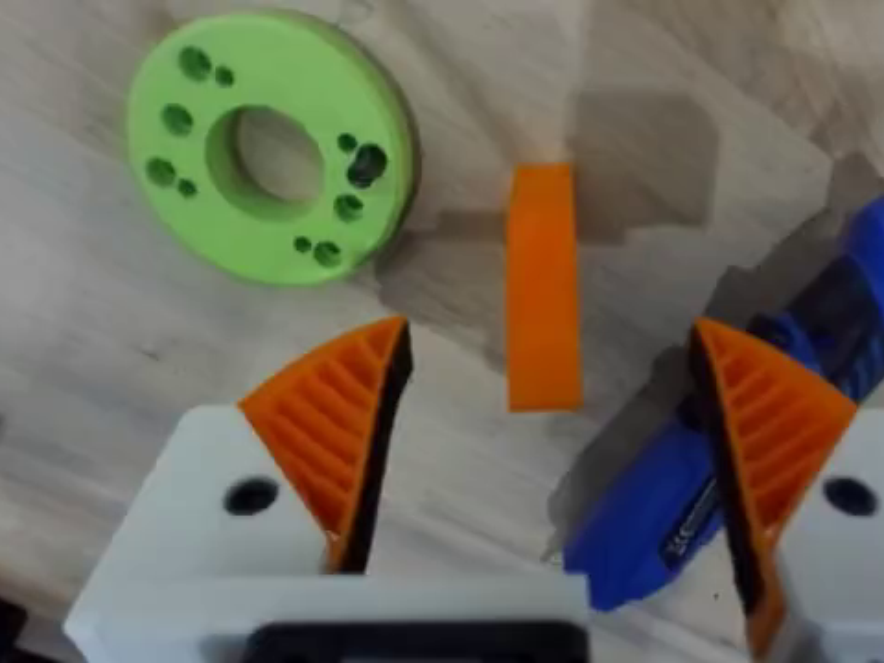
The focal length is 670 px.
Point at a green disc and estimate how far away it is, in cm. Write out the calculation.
Pixel: (273, 61)
Edge pixels: (129, 147), (413, 147)
Span in pixels = 413 - 129 = 284 px
Physical span ≈ 8.8 cm
Distance = focal length * physical span / span in pixels = 670 * 8.8 / 284 = 20.8 cm
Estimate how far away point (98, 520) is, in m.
0.320
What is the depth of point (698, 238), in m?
0.243
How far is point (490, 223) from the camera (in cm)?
24.2
